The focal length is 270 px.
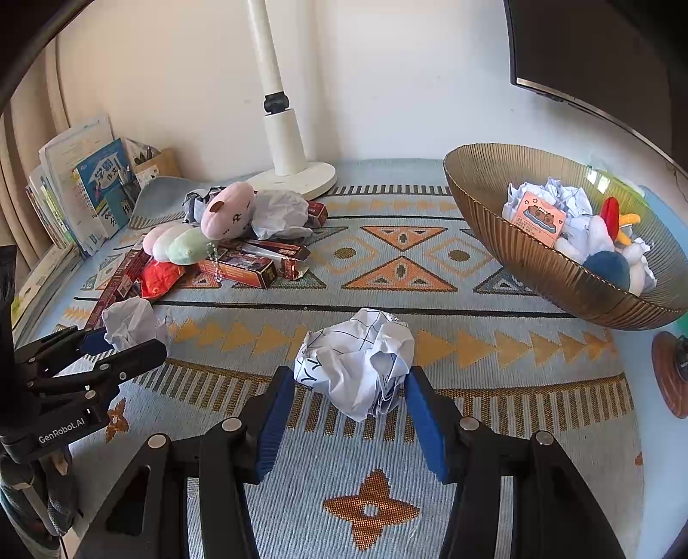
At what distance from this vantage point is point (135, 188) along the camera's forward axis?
409 millimetres

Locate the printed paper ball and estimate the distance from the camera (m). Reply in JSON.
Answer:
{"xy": [357, 361], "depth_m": 0.110}

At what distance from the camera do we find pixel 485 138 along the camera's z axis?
0.322 m

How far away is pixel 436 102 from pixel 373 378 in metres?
0.409

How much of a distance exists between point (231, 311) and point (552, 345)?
24.5 cm

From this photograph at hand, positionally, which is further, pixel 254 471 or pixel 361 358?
pixel 361 358

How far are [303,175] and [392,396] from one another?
33.6 cm

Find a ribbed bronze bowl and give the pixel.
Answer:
(495,206)

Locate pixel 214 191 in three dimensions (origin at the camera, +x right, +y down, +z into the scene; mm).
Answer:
(-149, -127, 252)

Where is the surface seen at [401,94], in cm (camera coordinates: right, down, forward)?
(8.3, -31.8, 30.3)

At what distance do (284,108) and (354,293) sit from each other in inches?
11.84

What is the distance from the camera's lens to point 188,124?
0.364 m

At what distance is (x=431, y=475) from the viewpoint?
107 mm

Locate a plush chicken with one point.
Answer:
(611, 241)

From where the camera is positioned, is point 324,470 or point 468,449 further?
point 324,470

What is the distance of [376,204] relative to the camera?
0.291 meters

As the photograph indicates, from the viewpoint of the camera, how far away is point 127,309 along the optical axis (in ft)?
0.462

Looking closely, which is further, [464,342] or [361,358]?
[464,342]

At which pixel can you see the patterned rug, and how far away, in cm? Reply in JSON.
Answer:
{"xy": [430, 275], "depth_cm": 20.1}

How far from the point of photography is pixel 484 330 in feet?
0.526

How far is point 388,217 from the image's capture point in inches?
10.53
